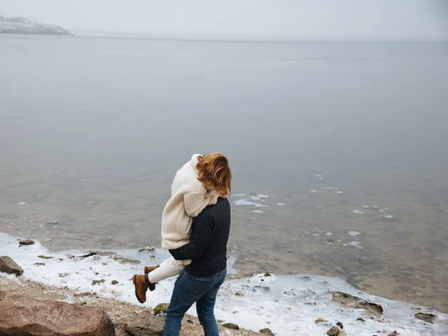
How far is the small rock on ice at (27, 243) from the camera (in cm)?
625.0
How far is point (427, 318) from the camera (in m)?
5.160
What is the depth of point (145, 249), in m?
6.320
